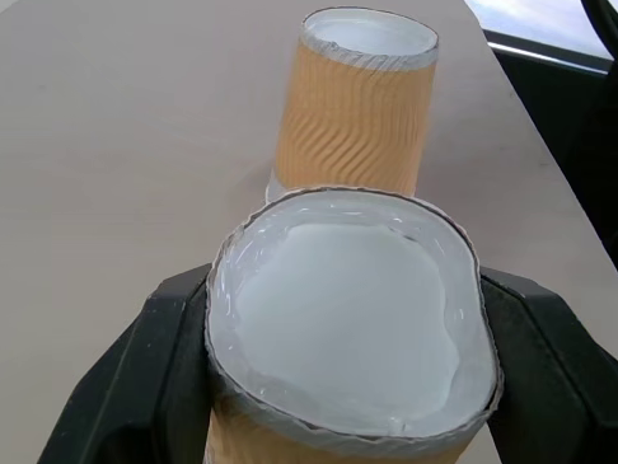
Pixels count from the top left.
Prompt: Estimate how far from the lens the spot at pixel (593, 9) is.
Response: Approximately 0.167 m.

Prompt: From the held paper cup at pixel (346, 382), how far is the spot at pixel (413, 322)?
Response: Approximately 0.017 m.

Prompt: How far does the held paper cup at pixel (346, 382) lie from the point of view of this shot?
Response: Approximately 0.076 m.

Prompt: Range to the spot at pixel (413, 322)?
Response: Approximately 0.086 m.

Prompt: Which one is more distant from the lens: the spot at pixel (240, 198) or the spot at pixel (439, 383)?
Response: The spot at pixel (240, 198).

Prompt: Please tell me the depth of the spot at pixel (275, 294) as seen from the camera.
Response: Approximately 0.089 m.

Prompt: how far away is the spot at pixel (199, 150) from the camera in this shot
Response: Approximately 0.265 m.

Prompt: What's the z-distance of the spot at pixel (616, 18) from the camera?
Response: Approximately 0.171 m.

